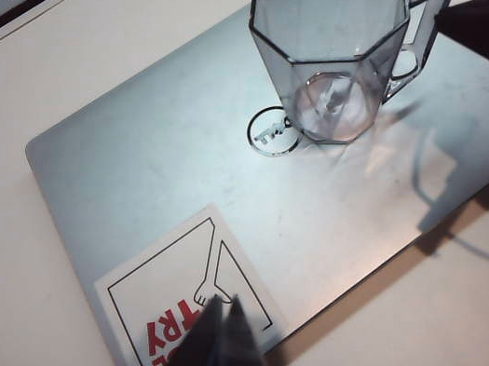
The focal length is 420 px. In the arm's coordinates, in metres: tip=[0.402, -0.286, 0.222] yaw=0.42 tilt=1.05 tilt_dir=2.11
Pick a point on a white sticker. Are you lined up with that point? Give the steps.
White sticker: pixel (154, 295)
Going straight down, the gripper lands at: (311, 364)
Offset right in the image ≈ -0.093 m
Offset up in the image ≈ 0.036 m
Image right, in the arm's axes = (cos(yaw), sin(yaw)) = (cos(0.42), sin(0.42)) = (0.913, 0.408)
Image up, in the arm's axes = (-sin(yaw), cos(yaw)) = (-0.408, 0.913)
Move = offset right × image right + offset up × image up = -0.093 × (0.913, 0.408) + 0.036 × (-0.408, 0.913) = (-0.100, -0.005) m
Target = tip + move = (0.402, -0.286) + (-0.100, -0.005) = (0.302, -0.291) m
Distance to move = √((-0.100)² + (-0.005)²) = 0.100 m
Lined up (within 0.02 m)? 0.100 ≥ 0.02, so no
